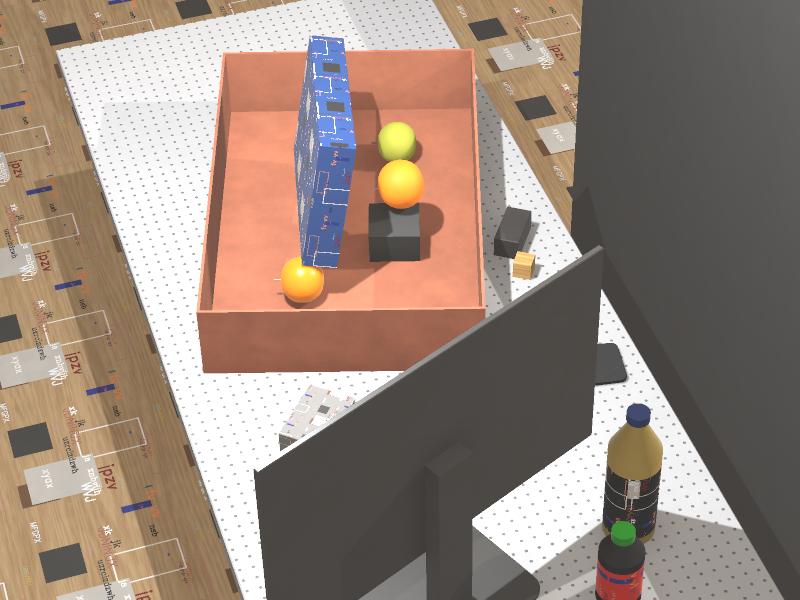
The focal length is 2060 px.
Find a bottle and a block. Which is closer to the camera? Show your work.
Bottle: at (620, 564), depth ≈ 254.5 cm
Block: at (512, 232), depth ≈ 308.2 cm
Compare the depths: 254.5 < 308.2
Closer: bottle
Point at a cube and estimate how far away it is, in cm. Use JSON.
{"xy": [523, 265], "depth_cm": 304.2}
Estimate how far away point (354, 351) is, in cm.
289.8
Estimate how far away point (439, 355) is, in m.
2.319
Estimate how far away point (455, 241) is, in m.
3.118
